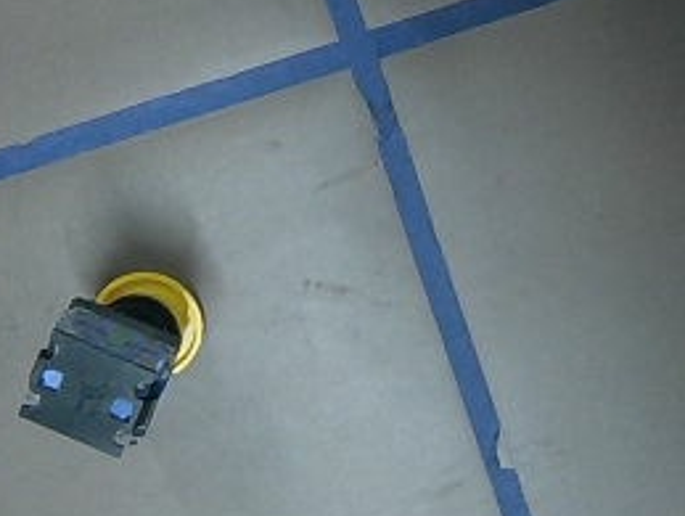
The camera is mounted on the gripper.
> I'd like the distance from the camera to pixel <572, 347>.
Looks like 42.9 cm.
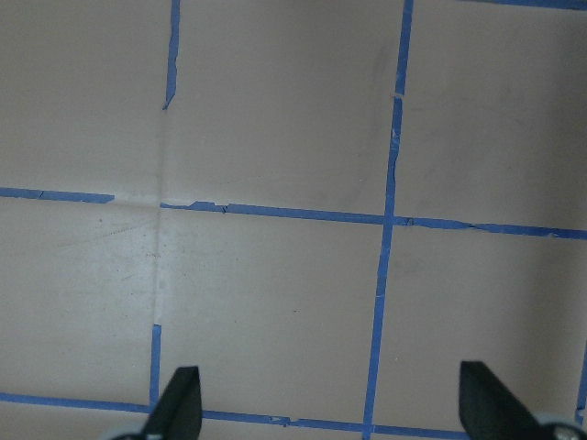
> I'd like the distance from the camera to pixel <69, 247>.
Looks like 47.9 cm.
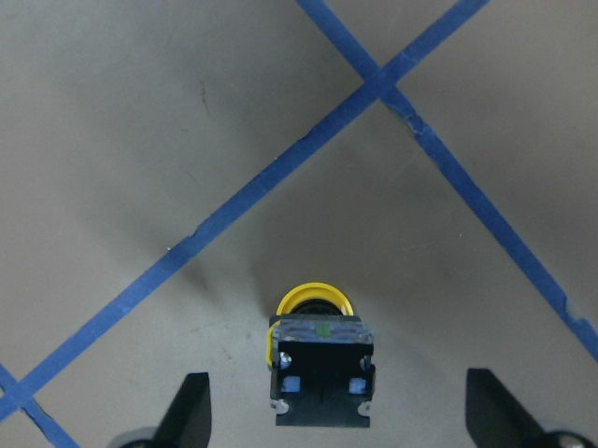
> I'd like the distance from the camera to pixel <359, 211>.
Looks like 21.5 cm.
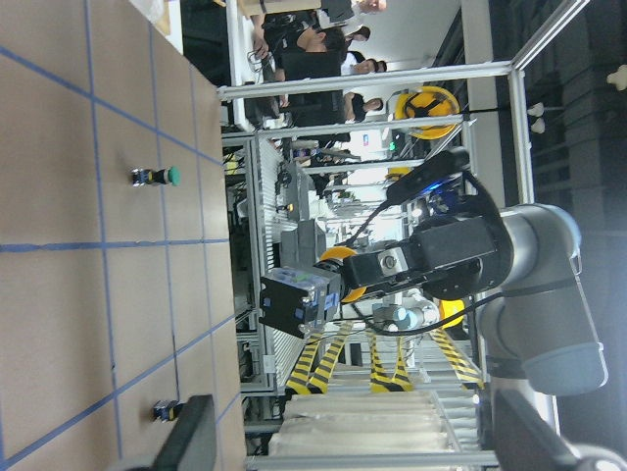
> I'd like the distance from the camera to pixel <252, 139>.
Looks like 215.6 cm.
